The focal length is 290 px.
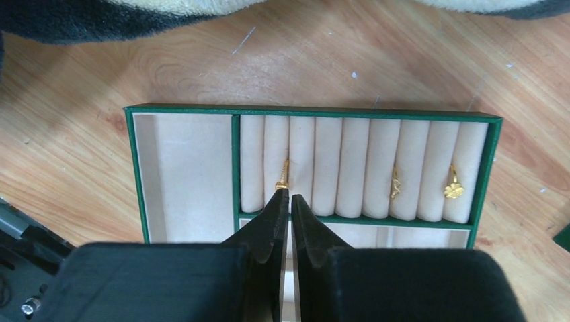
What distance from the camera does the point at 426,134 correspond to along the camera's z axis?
16.6 centimetres

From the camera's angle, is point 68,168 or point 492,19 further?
point 68,168

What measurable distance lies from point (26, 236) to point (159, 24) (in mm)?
239

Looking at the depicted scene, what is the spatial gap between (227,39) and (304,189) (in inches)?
4.11

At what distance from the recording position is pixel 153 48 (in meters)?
0.184

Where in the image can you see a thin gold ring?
(283,174)

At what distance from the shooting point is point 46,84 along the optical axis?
7.81 inches

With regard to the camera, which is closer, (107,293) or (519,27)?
(107,293)

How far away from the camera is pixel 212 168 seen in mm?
201

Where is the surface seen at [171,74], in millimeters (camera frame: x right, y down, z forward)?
(-77, -58, 188)

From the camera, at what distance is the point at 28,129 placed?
0.687 feet

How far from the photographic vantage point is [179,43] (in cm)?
18.2

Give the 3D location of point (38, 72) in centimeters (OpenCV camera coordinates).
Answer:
(-17.2, -6.3, 19.6)

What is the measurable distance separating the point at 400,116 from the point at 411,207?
2.25 inches

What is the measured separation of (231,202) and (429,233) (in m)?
0.140

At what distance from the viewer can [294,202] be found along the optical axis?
0.126 m

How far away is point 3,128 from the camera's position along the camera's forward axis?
21.1 cm

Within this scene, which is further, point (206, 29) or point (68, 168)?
point (68, 168)
